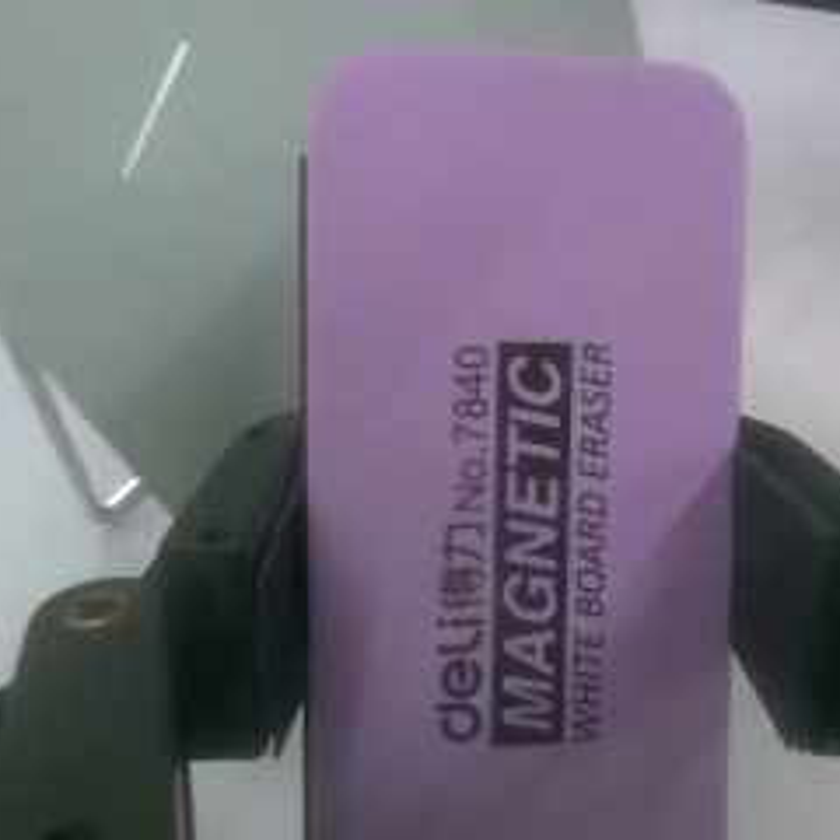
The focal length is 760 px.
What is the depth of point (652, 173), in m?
0.078
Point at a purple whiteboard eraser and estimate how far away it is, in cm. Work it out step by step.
Position in the image: (523, 187)
Edge pixels: (310, 444), (730, 452)
Apparent size = sqrt((730 - 310)^2 + (452 - 444)^2) = 420 px
True size: about 4.4 cm
Distance from the camera = focal length * true size / apparent size = 760 * 4.4 / 420 = 8.0 cm
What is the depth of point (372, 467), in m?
0.076
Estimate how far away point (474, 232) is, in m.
0.076
